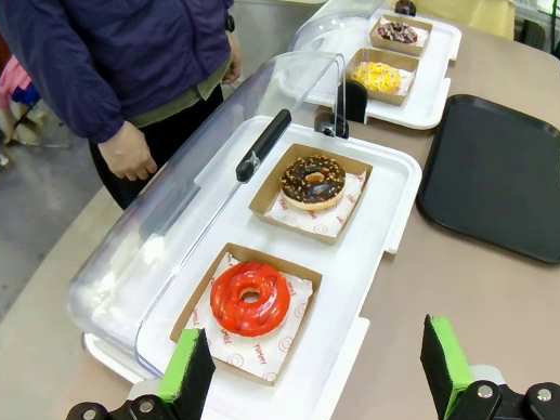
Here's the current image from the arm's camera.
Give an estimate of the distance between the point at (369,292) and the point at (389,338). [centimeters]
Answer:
6.4 centimeters
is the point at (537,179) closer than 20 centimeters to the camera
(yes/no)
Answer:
no
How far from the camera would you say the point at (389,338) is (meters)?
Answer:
0.429 meters
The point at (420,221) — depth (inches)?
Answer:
20.8 inches
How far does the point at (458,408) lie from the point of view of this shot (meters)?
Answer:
0.090 meters
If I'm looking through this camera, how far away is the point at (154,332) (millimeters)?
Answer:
436 millimeters
